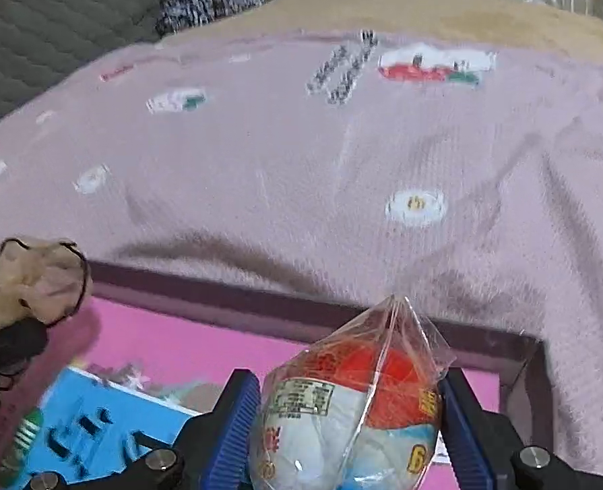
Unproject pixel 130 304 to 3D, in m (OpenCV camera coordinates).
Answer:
(-0.101, 0.034, 0.228)

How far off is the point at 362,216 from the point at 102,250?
17.7 cm

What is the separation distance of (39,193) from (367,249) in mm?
318

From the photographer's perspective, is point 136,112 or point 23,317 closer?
point 23,317

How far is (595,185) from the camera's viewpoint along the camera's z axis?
24.2cm

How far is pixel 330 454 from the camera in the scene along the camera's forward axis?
0.083m

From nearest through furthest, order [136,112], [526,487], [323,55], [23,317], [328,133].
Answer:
1. [526,487]
2. [23,317]
3. [328,133]
4. [136,112]
5. [323,55]

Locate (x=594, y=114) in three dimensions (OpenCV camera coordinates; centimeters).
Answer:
(29.5, -14.2, 33.3)

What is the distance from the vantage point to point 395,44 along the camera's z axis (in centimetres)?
51.7

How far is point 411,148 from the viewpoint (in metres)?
0.300

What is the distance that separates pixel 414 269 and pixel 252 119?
22.7 centimetres

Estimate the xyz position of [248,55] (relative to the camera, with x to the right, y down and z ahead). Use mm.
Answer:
(-78, -261, 529)

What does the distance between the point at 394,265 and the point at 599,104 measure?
353 millimetres

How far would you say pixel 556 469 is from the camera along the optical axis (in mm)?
60

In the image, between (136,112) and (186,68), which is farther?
(186,68)

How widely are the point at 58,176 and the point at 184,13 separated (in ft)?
2.444

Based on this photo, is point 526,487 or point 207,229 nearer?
point 526,487

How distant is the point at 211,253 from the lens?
23.9 centimetres

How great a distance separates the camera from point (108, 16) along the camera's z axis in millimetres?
781

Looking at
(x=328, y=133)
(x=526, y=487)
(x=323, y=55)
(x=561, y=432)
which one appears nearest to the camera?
(x=526, y=487)

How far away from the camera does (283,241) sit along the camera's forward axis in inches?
9.41

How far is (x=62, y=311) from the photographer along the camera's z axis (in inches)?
6.93

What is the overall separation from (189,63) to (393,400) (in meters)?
0.572
